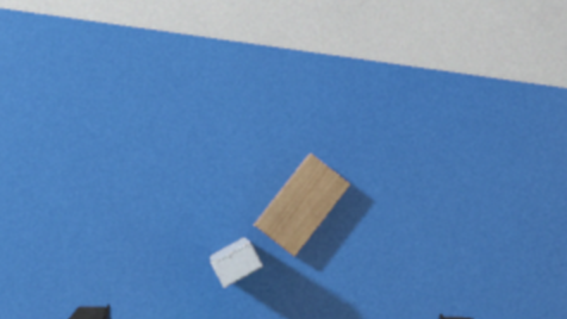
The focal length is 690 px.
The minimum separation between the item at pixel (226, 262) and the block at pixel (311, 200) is 10 mm.
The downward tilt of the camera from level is 82 degrees.
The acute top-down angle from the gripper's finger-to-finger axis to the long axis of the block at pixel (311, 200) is 53 degrees.
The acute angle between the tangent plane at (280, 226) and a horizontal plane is 0 degrees.
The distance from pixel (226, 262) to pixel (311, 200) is 74 mm.
